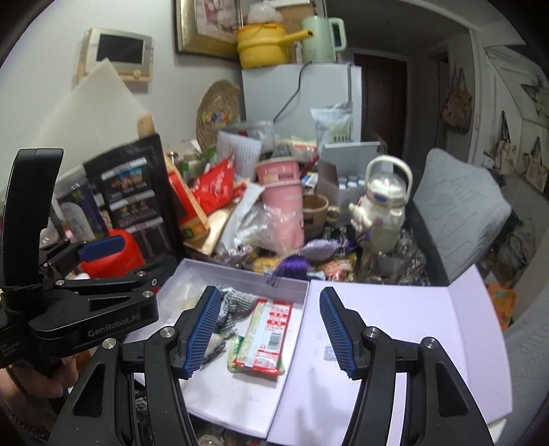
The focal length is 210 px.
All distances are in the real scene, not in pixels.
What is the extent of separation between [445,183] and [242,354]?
0.69m

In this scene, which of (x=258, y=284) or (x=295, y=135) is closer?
(x=258, y=284)

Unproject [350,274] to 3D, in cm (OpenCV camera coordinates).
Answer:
(13.4, 6.8, 33.3)

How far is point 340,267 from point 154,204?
32.3 centimetres

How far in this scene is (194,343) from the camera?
0.07 meters

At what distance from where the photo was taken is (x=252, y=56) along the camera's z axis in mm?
641

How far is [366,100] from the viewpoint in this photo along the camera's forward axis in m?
2.72

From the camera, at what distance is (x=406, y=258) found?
251mm

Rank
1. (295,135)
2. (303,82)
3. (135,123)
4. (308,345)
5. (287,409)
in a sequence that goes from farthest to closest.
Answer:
1. (295,135)
2. (303,82)
3. (135,123)
4. (308,345)
5. (287,409)

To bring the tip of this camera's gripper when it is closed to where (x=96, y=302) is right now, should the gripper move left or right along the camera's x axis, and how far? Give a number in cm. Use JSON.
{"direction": "left", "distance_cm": 9.9}

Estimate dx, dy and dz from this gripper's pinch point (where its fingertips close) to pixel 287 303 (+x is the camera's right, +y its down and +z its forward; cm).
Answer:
(2.6, 7.5, 19.9)

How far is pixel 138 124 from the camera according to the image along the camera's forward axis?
0.878ft

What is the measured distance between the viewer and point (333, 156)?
0.46 meters

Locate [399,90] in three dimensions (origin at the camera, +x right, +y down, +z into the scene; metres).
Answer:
(2.099, -2.333, 2.365)

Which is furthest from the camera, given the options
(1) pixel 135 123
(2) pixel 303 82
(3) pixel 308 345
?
(2) pixel 303 82

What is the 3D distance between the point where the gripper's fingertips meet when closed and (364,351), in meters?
0.07

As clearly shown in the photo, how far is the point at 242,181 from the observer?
432 millimetres

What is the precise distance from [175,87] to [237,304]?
0.67 m

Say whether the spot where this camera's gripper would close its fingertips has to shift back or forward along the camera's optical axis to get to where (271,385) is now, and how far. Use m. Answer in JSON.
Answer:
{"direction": "forward", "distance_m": 0.093}

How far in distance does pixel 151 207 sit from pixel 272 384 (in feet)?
1.05

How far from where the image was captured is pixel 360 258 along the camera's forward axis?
0.37 m

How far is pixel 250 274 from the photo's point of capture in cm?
32.4

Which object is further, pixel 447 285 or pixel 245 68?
pixel 245 68

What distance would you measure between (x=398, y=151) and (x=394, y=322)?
376.9 cm

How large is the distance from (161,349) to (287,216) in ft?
0.99

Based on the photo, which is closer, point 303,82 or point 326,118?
point 326,118

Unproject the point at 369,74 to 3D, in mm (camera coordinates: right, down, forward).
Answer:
(1607, -2595, 2427)
